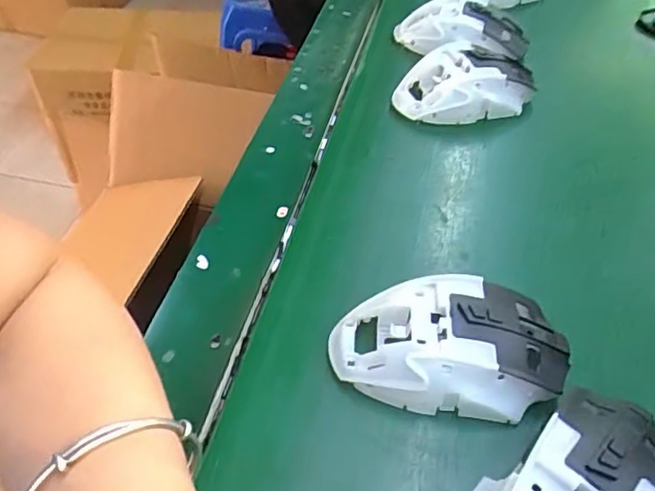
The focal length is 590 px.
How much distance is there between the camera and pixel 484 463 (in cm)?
26.9

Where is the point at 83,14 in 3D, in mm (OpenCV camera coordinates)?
(-698, -661, 1692)

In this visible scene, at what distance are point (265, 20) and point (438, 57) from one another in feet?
2.76

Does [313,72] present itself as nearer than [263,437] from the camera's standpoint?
No

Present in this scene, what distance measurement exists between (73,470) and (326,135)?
302 millimetres

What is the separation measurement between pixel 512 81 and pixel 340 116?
13.5cm

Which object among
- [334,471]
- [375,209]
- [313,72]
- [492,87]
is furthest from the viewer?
[313,72]

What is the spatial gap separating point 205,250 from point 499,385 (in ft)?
0.61

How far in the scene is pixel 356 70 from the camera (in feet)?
1.71

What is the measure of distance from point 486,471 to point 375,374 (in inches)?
2.58

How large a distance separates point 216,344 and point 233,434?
0.05 metres

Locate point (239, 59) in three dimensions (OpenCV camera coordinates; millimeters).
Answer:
(-171, -362, 1152)

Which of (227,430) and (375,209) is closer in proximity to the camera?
(227,430)

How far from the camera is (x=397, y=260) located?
365 millimetres

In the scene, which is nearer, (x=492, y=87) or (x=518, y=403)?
(x=518, y=403)

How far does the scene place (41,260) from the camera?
0.27 m

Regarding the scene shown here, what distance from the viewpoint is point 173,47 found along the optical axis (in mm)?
1300

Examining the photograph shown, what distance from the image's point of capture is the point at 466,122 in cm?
45.0

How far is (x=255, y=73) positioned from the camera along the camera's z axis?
3.772ft

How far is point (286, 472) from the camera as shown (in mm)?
273

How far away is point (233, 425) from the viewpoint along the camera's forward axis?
29.0 cm

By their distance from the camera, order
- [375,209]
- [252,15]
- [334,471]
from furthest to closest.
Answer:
[252,15] > [375,209] > [334,471]

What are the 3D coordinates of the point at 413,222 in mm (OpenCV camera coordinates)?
(55, -14, 379)
